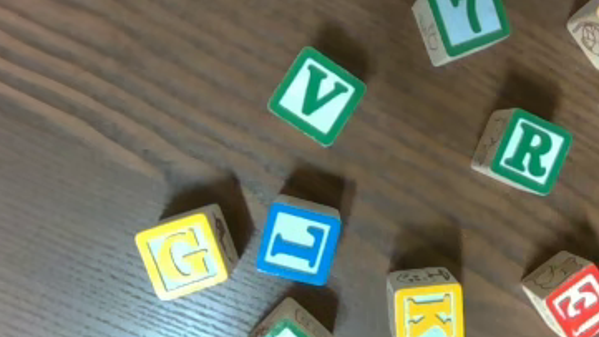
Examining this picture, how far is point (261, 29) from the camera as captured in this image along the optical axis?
0.830 feet

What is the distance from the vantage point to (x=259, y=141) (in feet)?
0.84

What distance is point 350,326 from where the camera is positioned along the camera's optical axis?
0.26 meters

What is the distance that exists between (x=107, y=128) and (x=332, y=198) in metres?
0.10

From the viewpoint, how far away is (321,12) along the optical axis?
252mm

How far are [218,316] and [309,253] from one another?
0.07 metres

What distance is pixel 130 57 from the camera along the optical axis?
256mm

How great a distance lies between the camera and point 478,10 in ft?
0.72

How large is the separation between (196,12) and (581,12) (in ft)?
0.57

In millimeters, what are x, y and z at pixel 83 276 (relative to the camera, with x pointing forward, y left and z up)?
(263, 97, -50)

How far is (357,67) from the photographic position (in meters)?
0.25

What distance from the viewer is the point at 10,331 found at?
0.873 feet

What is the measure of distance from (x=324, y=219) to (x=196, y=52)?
0.10 metres

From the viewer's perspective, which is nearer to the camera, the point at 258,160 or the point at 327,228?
the point at 327,228

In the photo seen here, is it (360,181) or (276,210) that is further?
(360,181)

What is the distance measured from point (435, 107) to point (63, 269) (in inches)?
7.34

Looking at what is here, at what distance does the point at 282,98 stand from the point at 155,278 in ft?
0.29

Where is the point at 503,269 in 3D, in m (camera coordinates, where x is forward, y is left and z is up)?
(0.255, -0.101, -0.050)

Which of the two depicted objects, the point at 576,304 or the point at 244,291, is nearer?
the point at 576,304

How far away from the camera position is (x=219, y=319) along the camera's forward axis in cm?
26.2

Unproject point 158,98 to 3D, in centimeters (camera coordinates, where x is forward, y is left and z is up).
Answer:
(25.7, 6.1, 3.0)
